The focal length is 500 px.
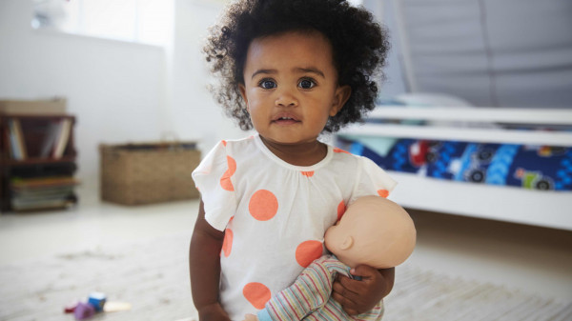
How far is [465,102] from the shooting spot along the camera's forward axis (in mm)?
2686

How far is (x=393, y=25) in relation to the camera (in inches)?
110

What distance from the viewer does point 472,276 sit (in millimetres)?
1616

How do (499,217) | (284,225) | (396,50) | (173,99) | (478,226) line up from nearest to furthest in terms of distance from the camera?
(284,225)
(499,217)
(478,226)
(396,50)
(173,99)

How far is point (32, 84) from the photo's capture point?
2.89 metres

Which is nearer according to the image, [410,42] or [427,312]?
[427,312]

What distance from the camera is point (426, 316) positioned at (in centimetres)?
125

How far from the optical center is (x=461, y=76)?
2803 millimetres

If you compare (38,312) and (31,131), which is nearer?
(38,312)

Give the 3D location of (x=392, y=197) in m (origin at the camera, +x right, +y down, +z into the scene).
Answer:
(0.44, 0.15, 2.05)

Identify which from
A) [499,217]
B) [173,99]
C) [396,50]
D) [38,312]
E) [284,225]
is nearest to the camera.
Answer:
[284,225]

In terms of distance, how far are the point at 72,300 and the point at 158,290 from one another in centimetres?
23

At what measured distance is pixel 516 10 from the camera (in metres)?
2.42

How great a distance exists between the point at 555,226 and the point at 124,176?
208 cm

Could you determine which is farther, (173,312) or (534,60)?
(534,60)

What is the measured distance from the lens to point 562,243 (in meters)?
2.12

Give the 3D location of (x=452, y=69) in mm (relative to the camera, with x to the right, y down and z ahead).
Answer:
(934, -514, 2787)

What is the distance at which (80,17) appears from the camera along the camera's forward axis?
3.13 m

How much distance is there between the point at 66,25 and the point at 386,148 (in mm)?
2198

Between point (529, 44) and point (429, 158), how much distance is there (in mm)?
1039

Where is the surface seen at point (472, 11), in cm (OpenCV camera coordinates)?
(94, -75, 252)

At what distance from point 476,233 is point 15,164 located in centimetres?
224

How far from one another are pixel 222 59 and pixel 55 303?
2.93ft
